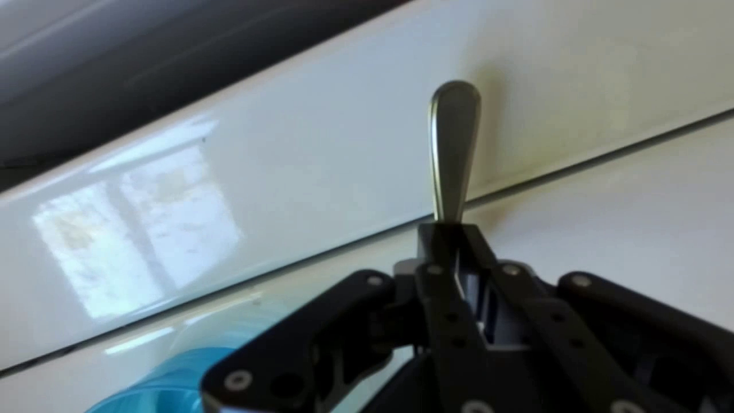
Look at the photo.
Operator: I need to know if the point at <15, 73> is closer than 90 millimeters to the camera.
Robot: Nope
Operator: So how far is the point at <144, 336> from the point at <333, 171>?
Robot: 135 millimeters
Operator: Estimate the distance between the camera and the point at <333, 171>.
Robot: 181 millimeters
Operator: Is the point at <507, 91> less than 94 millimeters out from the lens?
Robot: Nope
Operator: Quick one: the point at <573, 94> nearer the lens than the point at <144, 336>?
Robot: Yep
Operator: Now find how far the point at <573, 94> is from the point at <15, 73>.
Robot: 263 millimeters
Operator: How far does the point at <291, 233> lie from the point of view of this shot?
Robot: 190 millimeters
